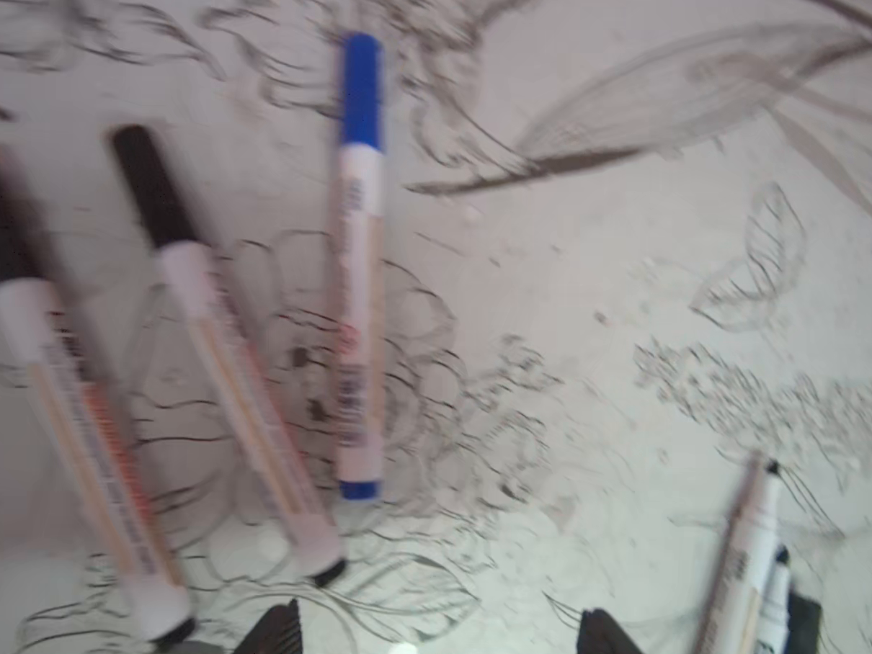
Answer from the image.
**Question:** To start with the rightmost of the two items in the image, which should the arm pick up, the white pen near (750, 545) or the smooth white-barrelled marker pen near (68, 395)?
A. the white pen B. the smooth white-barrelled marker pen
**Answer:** A. the white pen

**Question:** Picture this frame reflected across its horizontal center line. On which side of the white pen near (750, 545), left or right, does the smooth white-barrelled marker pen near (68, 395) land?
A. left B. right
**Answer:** A. left

